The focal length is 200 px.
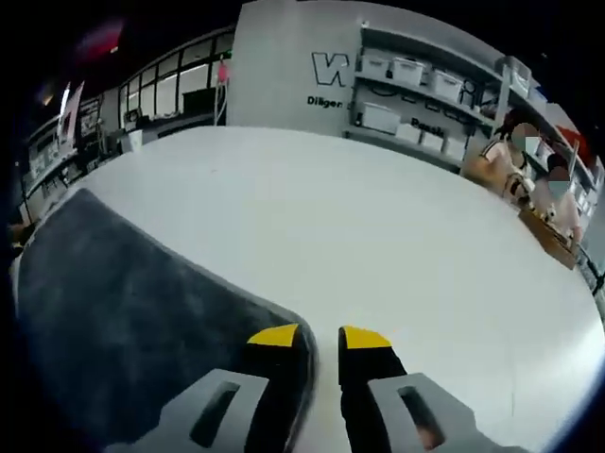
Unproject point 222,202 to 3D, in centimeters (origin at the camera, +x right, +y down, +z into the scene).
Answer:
(-12.5, -4.5, 25.3)

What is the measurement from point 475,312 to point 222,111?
3032 mm

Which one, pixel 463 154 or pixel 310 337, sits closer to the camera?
pixel 310 337

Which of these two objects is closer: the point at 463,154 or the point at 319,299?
the point at 319,299

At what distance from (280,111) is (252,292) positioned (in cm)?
272.9

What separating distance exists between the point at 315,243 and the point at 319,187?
0.470 ft

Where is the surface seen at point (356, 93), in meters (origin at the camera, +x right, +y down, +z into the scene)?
(0.519, -1.677, 1.903)

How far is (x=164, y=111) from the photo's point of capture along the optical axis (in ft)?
10.033

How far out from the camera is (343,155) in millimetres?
522

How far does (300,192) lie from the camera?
302 millimetres

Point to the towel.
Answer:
(142, 311)

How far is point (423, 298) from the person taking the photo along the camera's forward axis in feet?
0.532

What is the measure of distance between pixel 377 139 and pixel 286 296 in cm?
230.1

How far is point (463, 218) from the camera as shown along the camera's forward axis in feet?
1.075

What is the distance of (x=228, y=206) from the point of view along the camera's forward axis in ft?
0.811

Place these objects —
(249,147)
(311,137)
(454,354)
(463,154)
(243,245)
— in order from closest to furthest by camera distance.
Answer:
1. (454,354)
2. (243,245)
3. (249,147)
4. (311,137)
5. (463,154)

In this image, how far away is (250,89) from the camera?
6.948 ft

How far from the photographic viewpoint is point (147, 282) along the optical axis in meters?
0.128
